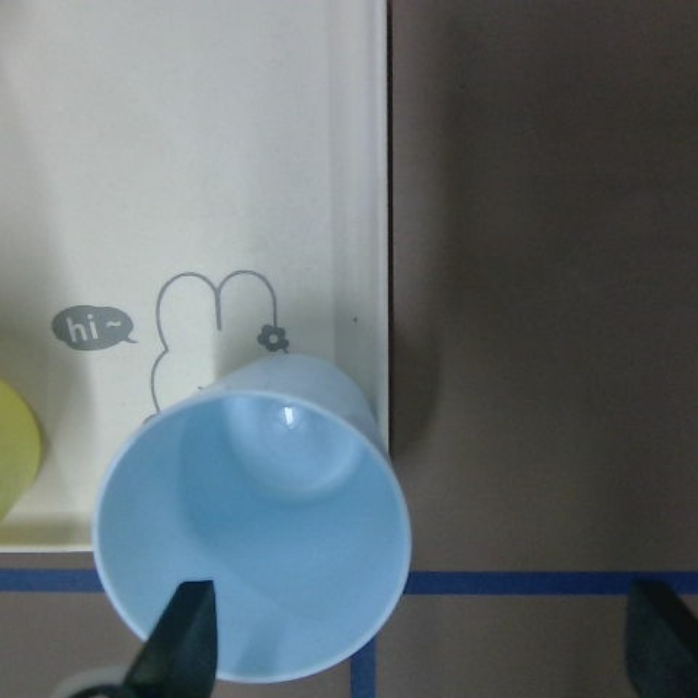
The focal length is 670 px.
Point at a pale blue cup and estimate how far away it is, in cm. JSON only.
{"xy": [258, 487], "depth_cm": 24.2}
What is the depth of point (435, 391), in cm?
24.4
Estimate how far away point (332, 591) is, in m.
0.191
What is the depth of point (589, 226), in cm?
23.0
